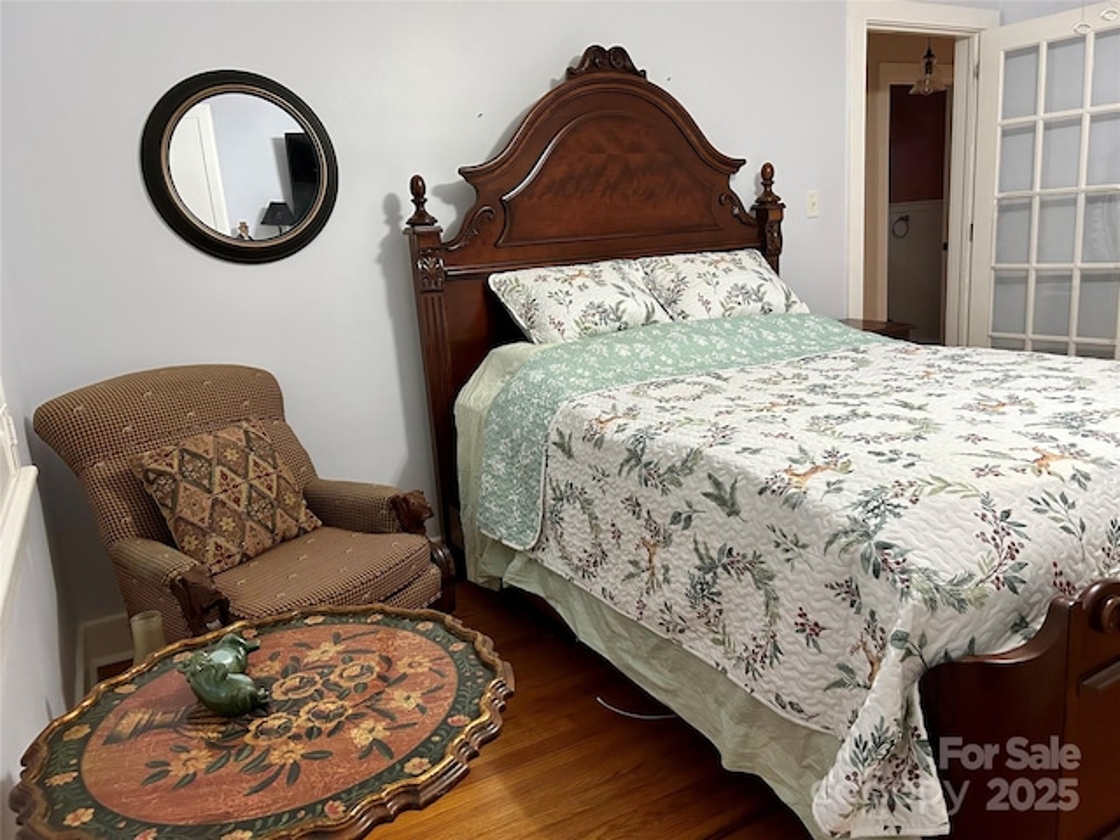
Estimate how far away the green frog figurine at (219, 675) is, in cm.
112.2
